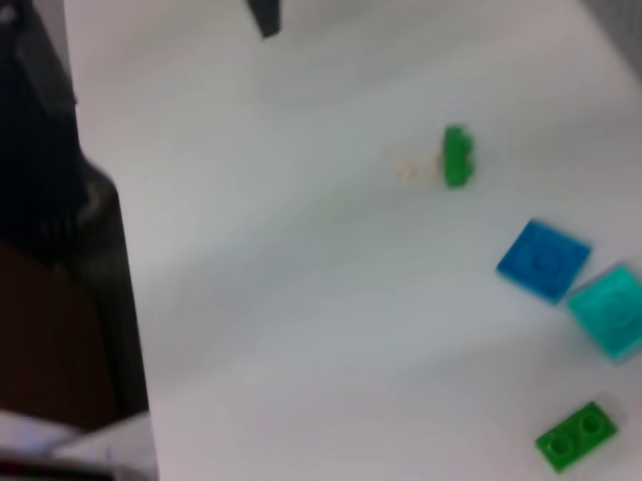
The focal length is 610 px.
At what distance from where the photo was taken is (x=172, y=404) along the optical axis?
336mm

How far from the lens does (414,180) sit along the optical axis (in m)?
0.347

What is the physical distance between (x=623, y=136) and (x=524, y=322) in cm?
11.3

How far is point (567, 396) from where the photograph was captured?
0.891 feet

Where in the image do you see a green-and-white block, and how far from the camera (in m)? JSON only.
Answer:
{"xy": [456, 154], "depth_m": 0.332}

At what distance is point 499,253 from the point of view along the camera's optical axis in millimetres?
311

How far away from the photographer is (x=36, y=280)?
125.8cm

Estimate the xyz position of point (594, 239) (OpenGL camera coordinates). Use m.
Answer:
(0.130, 0.002, -0.298)

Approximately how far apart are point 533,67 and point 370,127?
99 mm

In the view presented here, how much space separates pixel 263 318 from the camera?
1.117 feet

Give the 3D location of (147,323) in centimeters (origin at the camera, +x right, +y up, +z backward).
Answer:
(-10.7, -4.7, -36.6)

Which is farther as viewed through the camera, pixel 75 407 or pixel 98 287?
pixel 98 287

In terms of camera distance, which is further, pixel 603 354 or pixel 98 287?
pixel 98 287

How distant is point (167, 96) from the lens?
17.76 inches

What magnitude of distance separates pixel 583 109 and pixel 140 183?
0.283 meters

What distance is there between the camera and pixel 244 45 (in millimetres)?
448

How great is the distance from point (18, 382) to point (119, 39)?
0.722 meters

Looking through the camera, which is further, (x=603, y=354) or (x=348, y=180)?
(x=348, y=180)
